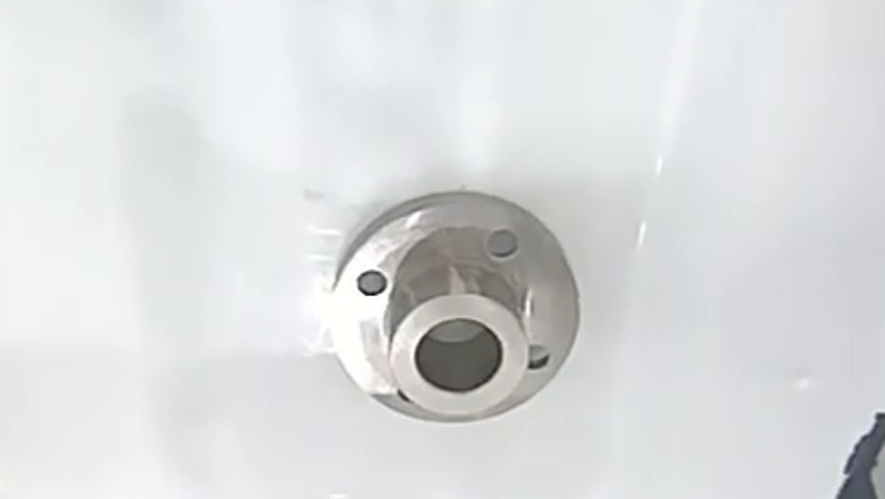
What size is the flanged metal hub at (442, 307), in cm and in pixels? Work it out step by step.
Actual size ≈ 5.5 cm
Endpoints: (331, 318), (576, 295)
Apparent size = √((576 − 331)² + (318 − 295)²) = 246 px
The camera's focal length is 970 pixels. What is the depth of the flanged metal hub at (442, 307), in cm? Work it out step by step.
Depth = focal length × actual size ÷ apparent size = 970 × 5.5 ÷ 246 = 21.7 cm
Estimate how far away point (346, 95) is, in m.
0.20
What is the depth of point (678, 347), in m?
0.23
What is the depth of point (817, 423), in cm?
23.9
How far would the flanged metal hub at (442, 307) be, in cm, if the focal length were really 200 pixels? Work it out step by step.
Depth = focal length × actual size ÷ apparent size = 200 × 5.5 ÷ 246 = 4.5 cm
